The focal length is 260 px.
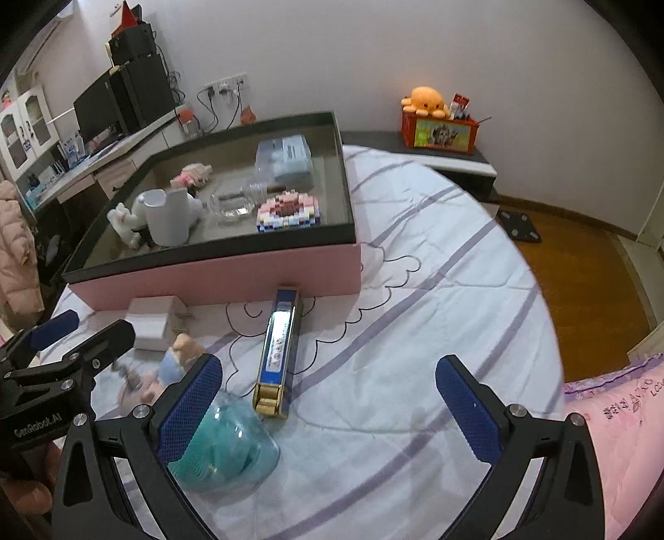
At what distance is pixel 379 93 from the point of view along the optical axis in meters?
0.933

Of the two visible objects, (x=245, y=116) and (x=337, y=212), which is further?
(x=245, y=116)

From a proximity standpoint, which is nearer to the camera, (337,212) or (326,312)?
(326,312)

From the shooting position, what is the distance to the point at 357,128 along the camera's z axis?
1.096 meters

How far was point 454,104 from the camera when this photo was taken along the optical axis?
874mm

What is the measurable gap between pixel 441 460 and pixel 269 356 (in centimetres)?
11.1

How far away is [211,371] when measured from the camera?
3.80 inches

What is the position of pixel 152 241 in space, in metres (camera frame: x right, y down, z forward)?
(-0.186, -0.046, 0.225)

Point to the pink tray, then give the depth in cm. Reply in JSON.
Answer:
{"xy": [232, 270], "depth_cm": 15.1}

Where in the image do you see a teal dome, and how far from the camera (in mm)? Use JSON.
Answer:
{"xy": [228, 452], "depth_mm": 99}

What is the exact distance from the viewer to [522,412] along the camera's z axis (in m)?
0.057

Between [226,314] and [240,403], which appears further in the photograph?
[226,314]

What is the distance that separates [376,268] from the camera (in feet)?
0.602

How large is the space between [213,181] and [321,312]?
0.803ft

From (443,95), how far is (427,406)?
1325 millimetres

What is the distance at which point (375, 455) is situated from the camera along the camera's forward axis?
11.0 centimetres

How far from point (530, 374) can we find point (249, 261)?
192mm

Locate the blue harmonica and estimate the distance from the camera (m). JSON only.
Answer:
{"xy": [280, 347], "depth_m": 0.136}

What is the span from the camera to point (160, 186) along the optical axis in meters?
0.308

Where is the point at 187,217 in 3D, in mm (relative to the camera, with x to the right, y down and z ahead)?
(-131, -63, 209)
